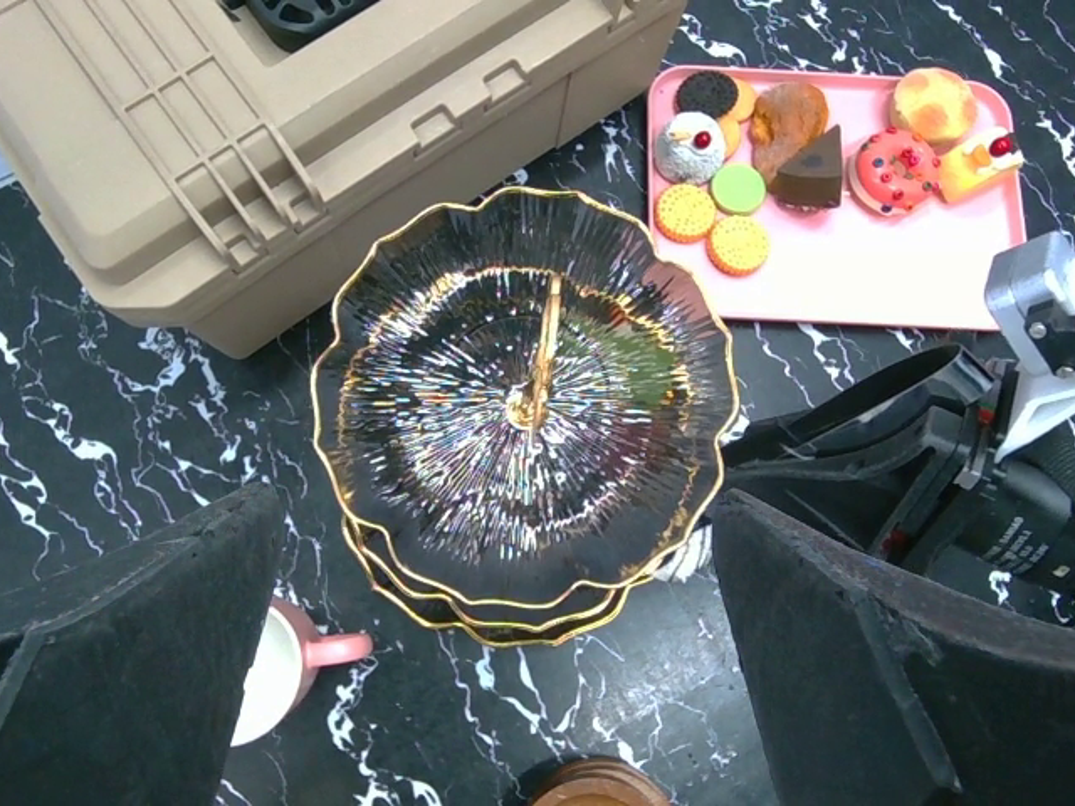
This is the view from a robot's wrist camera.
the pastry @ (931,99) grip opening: 68 millimeters
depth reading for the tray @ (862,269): 579 millimeters
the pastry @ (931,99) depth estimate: 573 millimeters
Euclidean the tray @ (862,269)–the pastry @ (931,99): 145 millimeters
